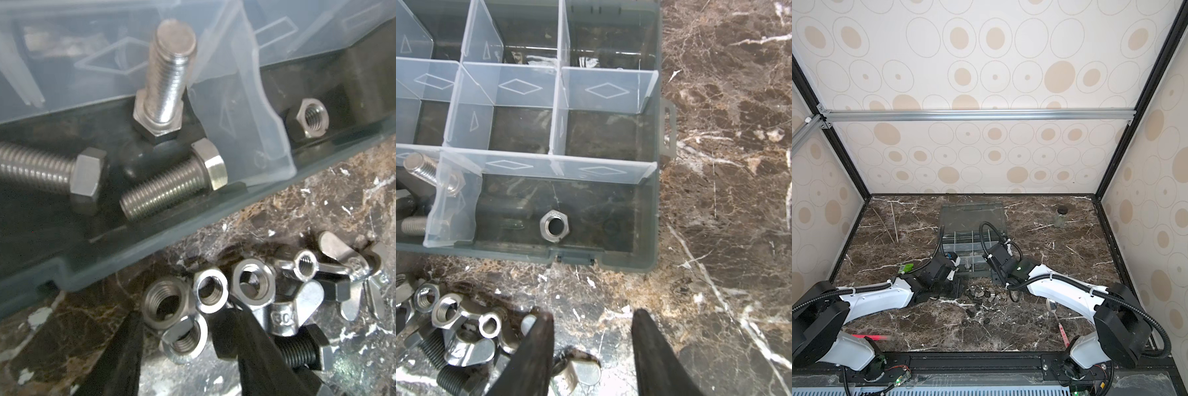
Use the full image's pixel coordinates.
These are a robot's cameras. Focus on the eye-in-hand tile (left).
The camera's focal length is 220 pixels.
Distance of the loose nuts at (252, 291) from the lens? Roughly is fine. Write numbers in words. Twelve centimetres
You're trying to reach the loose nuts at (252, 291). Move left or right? Right
